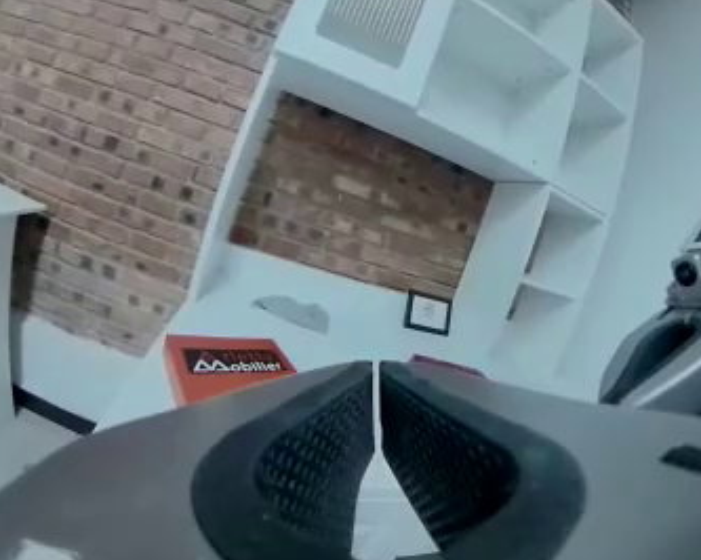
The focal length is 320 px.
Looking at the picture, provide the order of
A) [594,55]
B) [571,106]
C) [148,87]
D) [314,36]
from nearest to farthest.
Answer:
[314,36] → [571,106] → [148,87] → [594,55]

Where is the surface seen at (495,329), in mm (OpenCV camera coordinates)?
(372, 139, 796)

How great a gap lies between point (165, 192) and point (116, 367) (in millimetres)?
580

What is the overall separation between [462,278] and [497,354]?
255mm

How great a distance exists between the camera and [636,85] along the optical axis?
0.667m

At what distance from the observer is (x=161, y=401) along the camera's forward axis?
0.359 metres

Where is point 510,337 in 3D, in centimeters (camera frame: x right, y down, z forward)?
(54.4, 21.7, 104.6)

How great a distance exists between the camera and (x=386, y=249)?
98.7 centimetres

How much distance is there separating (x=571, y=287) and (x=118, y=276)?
53.26 inches

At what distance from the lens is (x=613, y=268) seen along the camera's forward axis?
0.989 m

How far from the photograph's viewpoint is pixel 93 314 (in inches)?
34.10

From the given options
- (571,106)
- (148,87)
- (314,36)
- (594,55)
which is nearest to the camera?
(314,36)

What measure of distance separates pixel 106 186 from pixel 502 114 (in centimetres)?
121.6

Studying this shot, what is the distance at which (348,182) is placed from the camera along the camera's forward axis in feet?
2.945

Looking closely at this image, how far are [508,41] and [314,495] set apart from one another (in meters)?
0.941

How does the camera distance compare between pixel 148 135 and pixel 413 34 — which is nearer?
pixel 413 34

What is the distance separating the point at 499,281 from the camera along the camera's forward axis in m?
0.816

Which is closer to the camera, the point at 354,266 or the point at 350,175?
the point at 350,175

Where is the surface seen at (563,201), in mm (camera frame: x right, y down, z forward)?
(579, -192, 745)

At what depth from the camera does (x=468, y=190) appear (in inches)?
38.66

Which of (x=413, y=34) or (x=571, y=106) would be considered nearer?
(x=413, y=34)

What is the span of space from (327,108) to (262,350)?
679 mm

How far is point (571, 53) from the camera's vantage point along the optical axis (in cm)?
61.5
